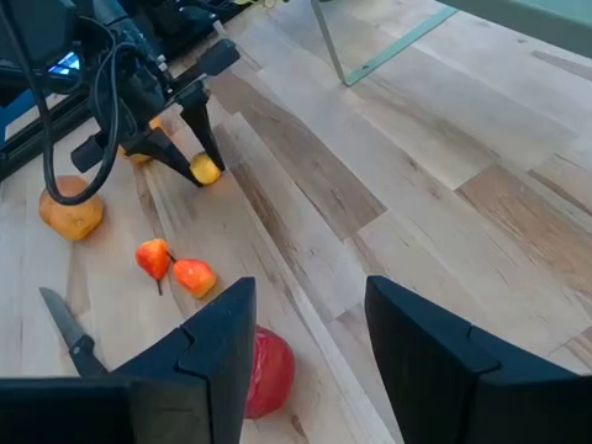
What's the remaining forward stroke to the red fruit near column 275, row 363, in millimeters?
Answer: 92 millimeters.
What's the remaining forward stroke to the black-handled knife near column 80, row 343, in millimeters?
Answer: 189 millimeters.
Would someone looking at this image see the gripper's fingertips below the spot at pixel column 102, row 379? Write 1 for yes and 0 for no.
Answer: 0.
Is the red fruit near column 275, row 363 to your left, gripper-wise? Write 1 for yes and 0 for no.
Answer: 1
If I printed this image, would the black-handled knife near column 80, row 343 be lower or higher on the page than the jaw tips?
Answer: The black-handled knife near column 80, row 343 is lower in the image.
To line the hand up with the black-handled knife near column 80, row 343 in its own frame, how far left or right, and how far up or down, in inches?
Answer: It's 7.2 inches to the left and 6.4 inches down in the gripper's frame.
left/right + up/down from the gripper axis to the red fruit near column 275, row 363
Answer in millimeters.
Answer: The in-plane displacement from the gripper axis to the red fruit near column 275, row 363 amounts to 13 millimeters to the left and 102 millimeters down.
